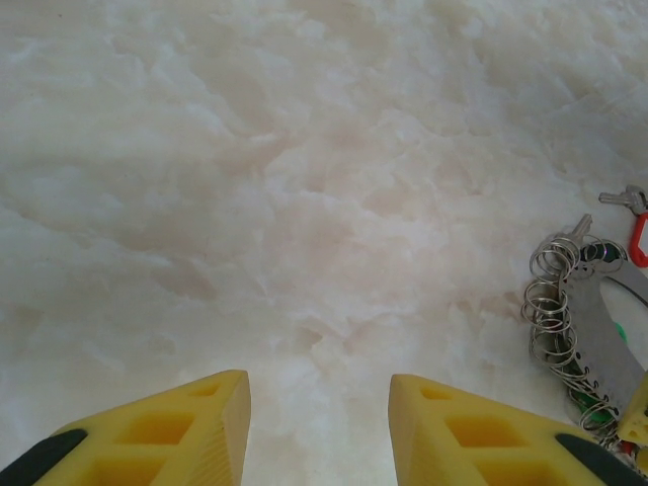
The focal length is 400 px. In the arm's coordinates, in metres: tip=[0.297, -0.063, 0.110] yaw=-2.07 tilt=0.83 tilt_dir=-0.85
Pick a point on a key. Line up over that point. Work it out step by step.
Key: pixel (617, 198)
Where the gripper would land: (242, 381)
Error right in the image ≈ 0.277 m
Error up in the image ≈ 0.134 m
Image right, in the arm's axes = (cos(yaw), sin(yaw)) = (cos(-2.07), sin(-2.07)) = (-0.479, -0.878)
Image up, in the arm's axes = (-sin(yaw), cos(yaw)) = (0.878, -0.479)
Move = error right × image right + error up × image up = 0.277 × (-0.479, -0.878) + 0.134 × (0.878, -0.479) = (-0.015, -0.307) m
Goal = tip + move = (0.297, -0.063) + (-0.015, -0.307) = (0.282, -0.370) m
Distance to move = √((-0.015)² + (-0.307)²) = 0.307 m
Already lined up (within 0.02 m)? 0.307 ≥ 0.02, so no
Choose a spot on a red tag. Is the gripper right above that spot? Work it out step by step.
Red tag: pixel (638, 240)
Where the gripper would land: (242, 381)
Error right in the image ≈ 0.284 m
Error up in the image ≈ 0.099 m
Image right, in the arm's axes = (cos(yaw), sin(yaw)) = (cos(-2.07), sin(-2.07)) = (-0.479, -0.878)
Image up, in the arm's axes = (-sin(yaw), cos(yaw)) = (0.878, -0.479)
Move = error right × image right + error up × image up = 0.284 × (-0.479, -0.878) + 0.099 × (0.878, -0.479) = (-0.049, -0.297) m
Goal = tip + move = (0.297, -0.063) + (-0.049, -0.297) = (0.248, -0.360) m
Distance to move = √((-0.049)² + (-0.297)²) = 0.301 m
Lined up (within 0.02 m)? 0.301 ≥ 0.02, so no
